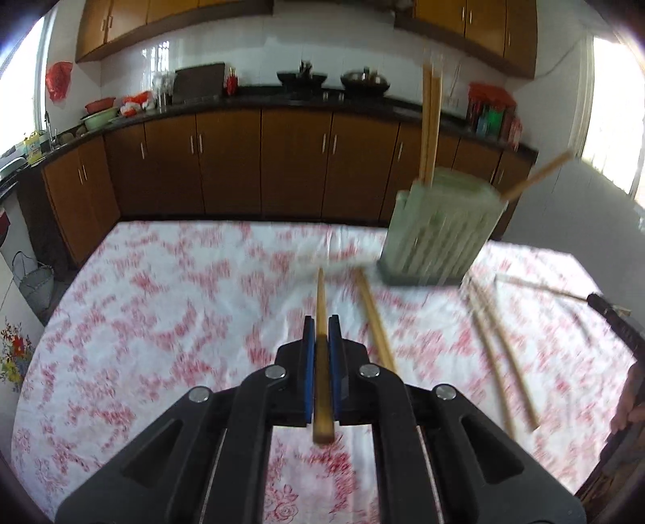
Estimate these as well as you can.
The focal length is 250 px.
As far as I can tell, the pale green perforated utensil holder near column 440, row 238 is twenty-six centimetres from the camera.
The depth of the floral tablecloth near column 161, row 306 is twenty-four centimetres.
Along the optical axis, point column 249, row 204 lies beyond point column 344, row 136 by twenty-three centimetres.
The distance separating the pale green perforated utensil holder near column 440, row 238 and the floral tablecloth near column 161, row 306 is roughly thirty-two centimetres.
